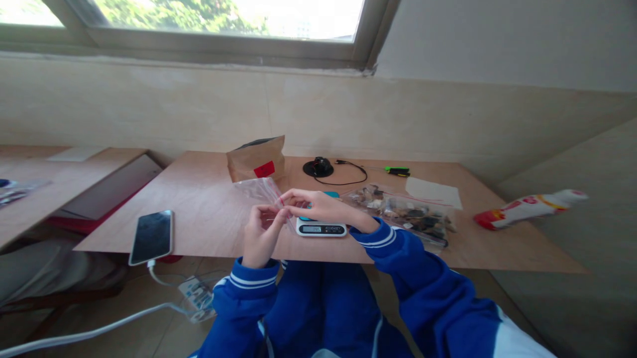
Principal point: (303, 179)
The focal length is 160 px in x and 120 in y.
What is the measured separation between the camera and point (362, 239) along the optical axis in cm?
24.8

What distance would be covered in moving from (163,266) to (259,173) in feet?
3.092

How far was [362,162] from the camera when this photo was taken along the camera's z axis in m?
0.687

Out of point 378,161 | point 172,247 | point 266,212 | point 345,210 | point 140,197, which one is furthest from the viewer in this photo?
point 378,161

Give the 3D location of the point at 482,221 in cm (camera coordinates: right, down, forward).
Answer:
(51.0, 15.8, 45.4)

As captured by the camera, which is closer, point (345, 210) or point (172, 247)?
point (345, 210)

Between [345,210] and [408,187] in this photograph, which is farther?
[408,187]

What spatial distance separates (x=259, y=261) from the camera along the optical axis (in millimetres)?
237

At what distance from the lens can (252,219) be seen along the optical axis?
0.847ft

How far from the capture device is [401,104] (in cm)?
51.3

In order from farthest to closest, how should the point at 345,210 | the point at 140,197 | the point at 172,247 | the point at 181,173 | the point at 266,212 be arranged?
the point at 181,173, the point at 140,197, the point at 172,247, the point at 266,212, the point at 345,210

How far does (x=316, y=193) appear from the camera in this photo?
0.849 feet

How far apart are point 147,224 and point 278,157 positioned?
1.388 ft

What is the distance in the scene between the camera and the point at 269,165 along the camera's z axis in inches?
18.63

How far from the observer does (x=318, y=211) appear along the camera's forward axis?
0.244 meters

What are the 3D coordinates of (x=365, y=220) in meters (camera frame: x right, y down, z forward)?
(0.092, 0.080, 0.238)

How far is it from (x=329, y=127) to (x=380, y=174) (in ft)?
1.020

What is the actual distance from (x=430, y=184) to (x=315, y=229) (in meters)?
0.498

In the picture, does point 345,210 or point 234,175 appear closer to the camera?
point 345,210

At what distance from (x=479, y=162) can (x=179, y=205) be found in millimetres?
1208

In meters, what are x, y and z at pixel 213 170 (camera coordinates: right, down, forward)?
(-0.354, -0.048, 0.620)

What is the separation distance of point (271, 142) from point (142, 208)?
46.0cm

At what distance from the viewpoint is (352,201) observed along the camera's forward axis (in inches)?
20.26
